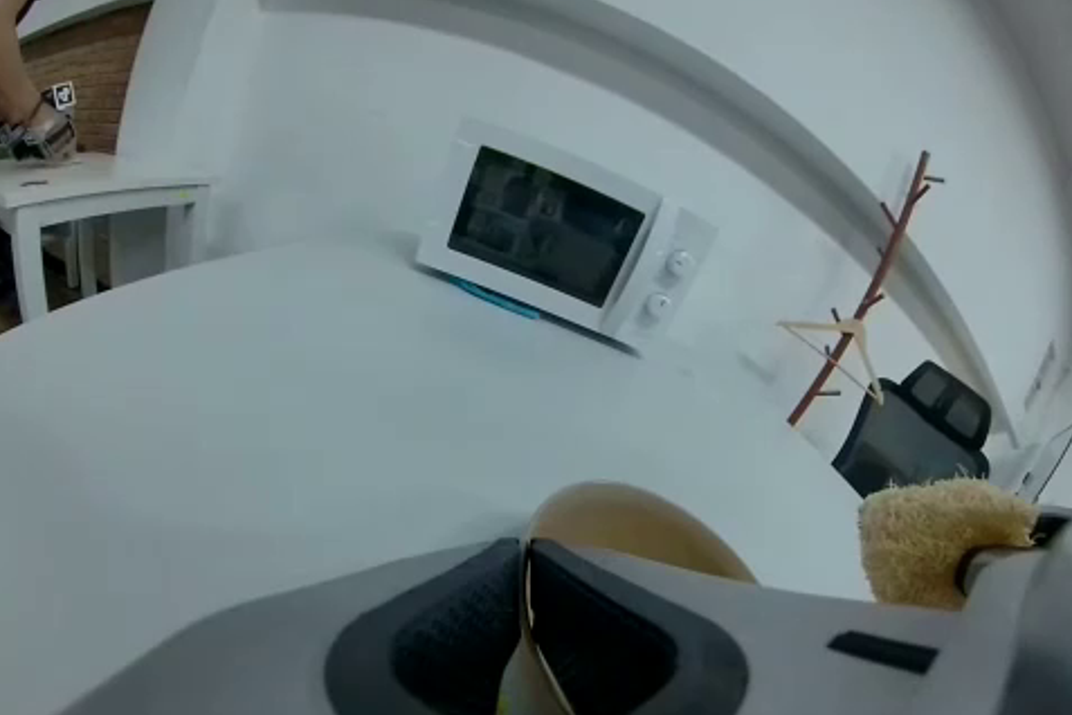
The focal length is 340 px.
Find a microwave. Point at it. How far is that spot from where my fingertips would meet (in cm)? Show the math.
Where the fingertips would meet: pixel (542, 531), depth ≈ 11.0 cm
Microwave: pixel (533, 223), depth ≈ 48.2 cm
Forward = object depth − fingertip depth = 48.2 − 11.0 = 37.2 cm
Right of the fingertips ≈ 1.3 cm
Down from the fingertips ≈ -28.1 cm
Total distance = √(forward² + right² + down²) = √(37.2² + 1.3² + (-28.1)²) = 46.6 cm
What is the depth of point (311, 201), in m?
0.856
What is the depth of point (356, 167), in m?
0.824
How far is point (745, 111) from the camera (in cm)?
72.4
